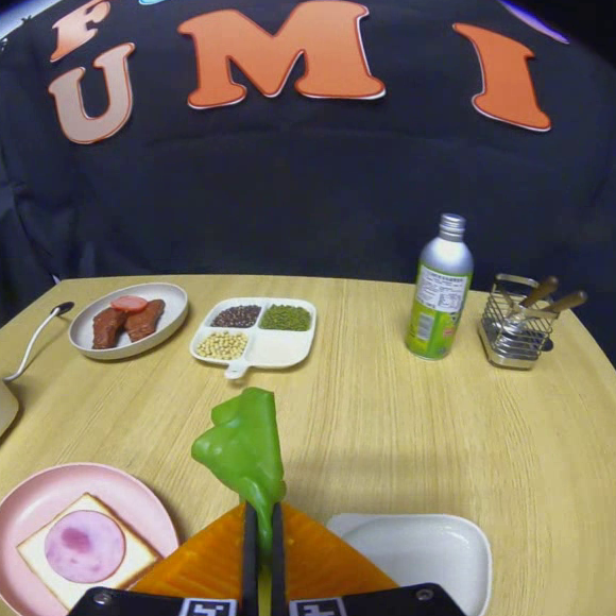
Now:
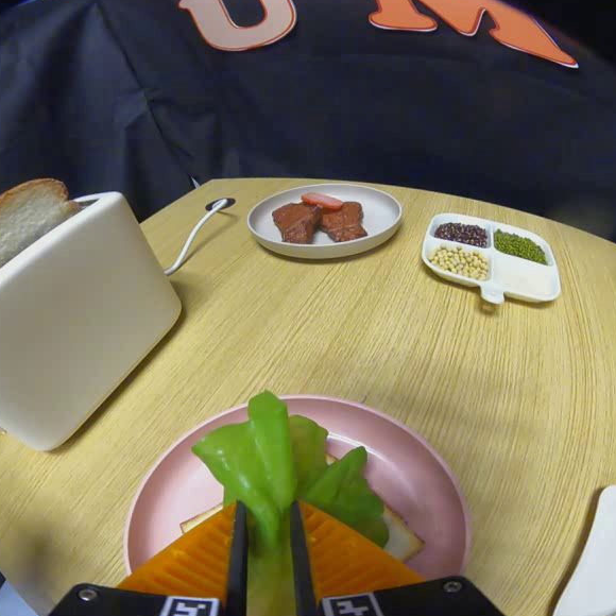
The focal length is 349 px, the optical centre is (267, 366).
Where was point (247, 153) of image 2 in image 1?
[101, 244]
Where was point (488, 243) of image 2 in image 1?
[255, 322]
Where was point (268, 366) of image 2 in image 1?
[70, 447]
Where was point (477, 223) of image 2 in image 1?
[256, 303]
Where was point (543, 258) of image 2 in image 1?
[305, 324]
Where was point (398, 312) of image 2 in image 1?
[165, 396]
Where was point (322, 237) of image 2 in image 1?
[124, 338]
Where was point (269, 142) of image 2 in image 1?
[112, 239]
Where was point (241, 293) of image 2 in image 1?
[60, 390]
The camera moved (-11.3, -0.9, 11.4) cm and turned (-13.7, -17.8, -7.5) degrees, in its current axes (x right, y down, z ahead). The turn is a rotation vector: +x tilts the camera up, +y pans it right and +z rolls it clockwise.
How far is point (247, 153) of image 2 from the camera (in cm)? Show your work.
Match in image 1: (101, 244)
Lens distortion: too large to triangulate
Depth ~ 82.0 cm
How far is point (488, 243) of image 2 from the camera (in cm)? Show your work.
Match in image 1: (255, 322)
Lens distortion: too large to triangulate
Depth ~ 33.0 cm
